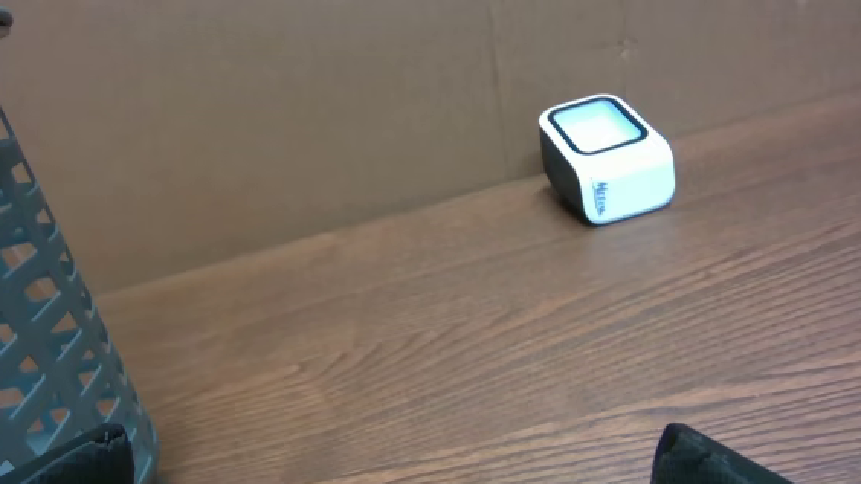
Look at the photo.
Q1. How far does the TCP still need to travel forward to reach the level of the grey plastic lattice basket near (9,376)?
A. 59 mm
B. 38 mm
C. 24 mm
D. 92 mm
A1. D

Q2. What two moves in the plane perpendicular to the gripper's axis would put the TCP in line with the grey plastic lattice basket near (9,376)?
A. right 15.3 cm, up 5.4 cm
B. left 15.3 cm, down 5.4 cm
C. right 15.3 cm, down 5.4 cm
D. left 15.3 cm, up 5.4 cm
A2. B

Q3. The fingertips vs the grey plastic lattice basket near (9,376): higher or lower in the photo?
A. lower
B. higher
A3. A

